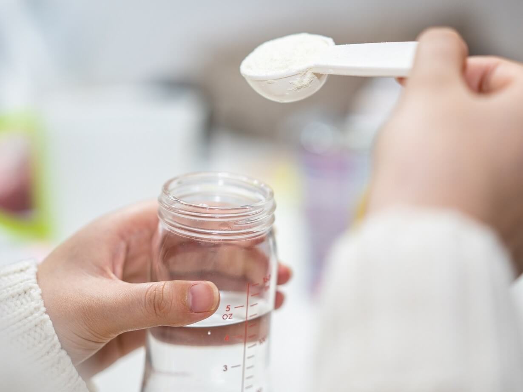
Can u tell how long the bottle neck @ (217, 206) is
50 mm.
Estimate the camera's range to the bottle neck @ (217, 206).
389 mm.
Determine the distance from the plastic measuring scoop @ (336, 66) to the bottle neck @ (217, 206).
92 mm.
